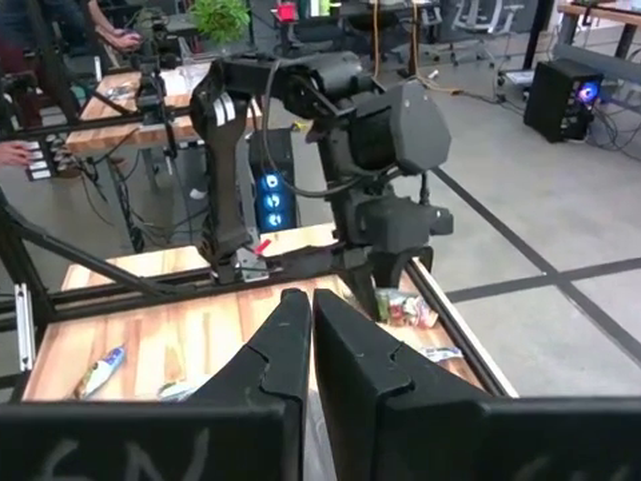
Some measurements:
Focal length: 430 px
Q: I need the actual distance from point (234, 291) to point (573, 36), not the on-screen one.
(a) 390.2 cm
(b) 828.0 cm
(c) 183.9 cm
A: (a) 390.2 cm
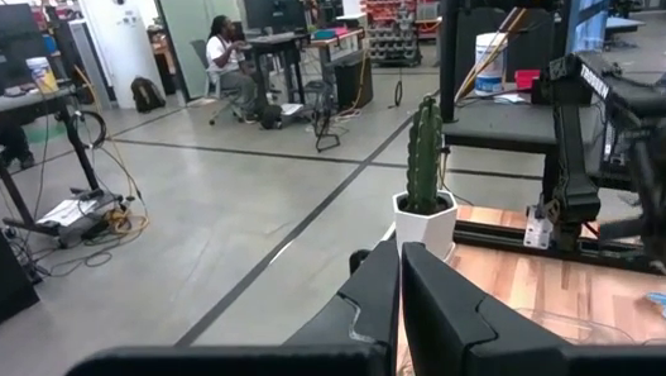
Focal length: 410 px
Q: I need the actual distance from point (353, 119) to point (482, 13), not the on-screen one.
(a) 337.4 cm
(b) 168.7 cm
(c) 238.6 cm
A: (a) 337.4 cm
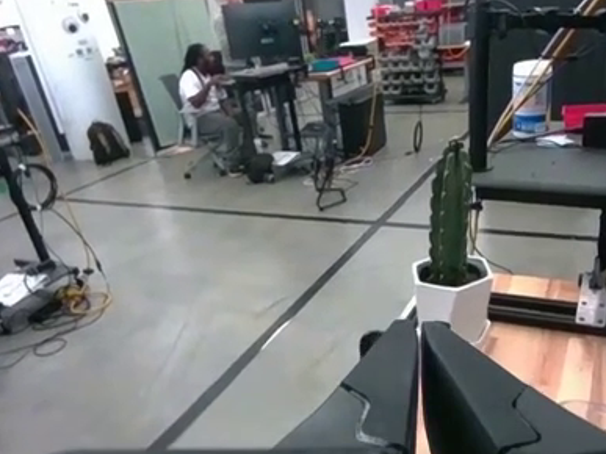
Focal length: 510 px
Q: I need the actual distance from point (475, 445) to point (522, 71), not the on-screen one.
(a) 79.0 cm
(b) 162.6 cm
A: (b) 162.6 cm
